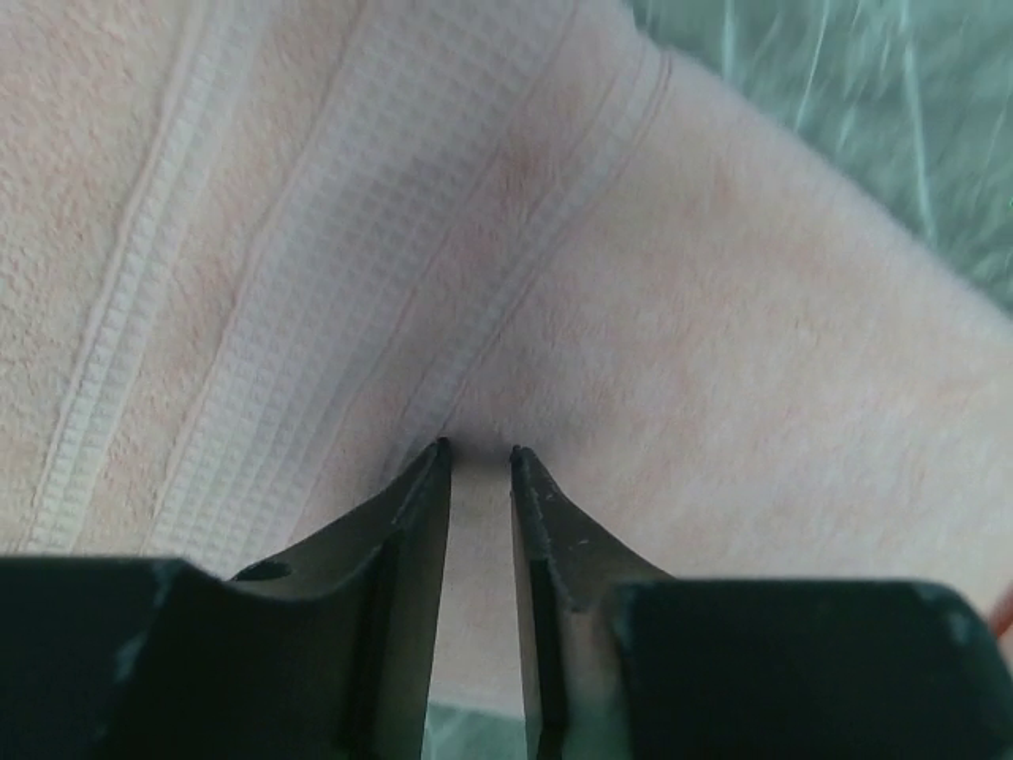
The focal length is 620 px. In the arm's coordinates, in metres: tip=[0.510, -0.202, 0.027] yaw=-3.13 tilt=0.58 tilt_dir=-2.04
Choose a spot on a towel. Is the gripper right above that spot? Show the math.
Towel: at (318, 236)
Going straight down, the gripper lands at: (474, 448)
Error right in the picture ≈ -0.032 m
Error up in the picture ≈ 0.052 m
Picture right, in the arm's axes = (cos(yaw), sin(yaw)) = (cos(-3.13), sin(-3.13)) = (-1.000, -0.012)
Picture up, in the arm's axes = (-sin(yaw), cos(yaw)) = (0.012, -1.000)
Move = error right × picture right + error up × picture up = -0.032 × (-1.000, -0.012) + 0.052 × (0.012, -1.000) = (0.033, -0.052) m
New position = tip + move = (0.510, -0.202) + (0.033, -0.052) = (0.543, -0.254) m
Distance to move = √(0.033² + (-0.052)²) = 0.062 m
Lined up (within 0.02 m)? 0.062 ≥ 0.02, so no
